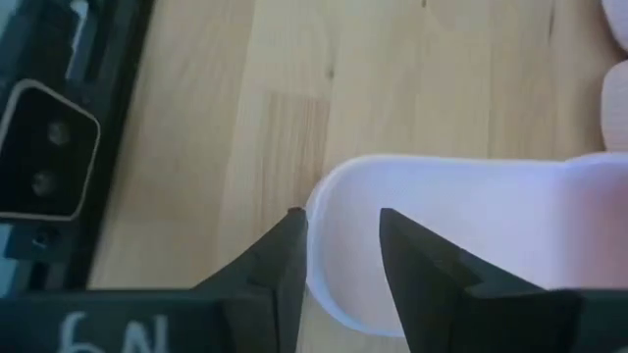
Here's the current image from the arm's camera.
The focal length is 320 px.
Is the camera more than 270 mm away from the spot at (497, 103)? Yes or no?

No

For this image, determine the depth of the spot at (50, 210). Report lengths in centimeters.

About 11.6 cm

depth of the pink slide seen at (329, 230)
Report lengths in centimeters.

About 14.0 cm

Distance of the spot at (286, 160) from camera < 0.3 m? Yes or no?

Yes

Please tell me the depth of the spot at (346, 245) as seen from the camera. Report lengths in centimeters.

About 14.1 cm

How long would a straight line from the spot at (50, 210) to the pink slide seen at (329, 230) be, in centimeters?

About 10.6 cm

